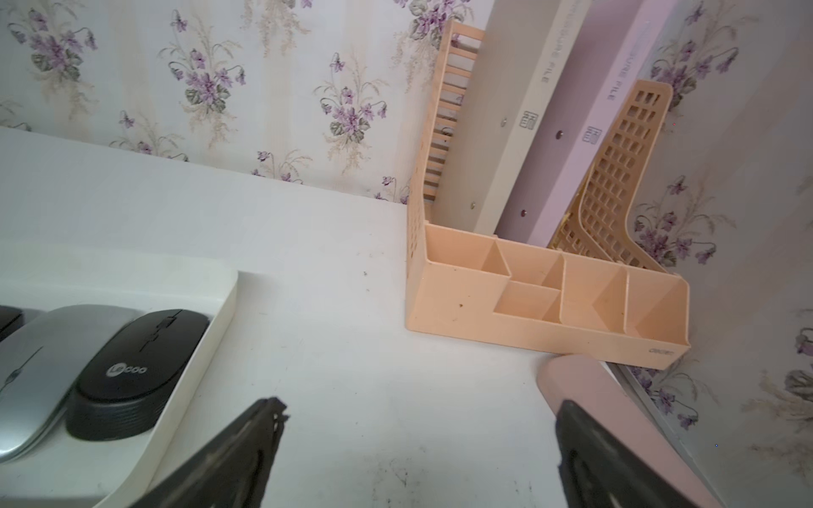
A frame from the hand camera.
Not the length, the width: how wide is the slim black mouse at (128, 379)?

6.0 cm

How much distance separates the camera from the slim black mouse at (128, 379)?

18.9 cm

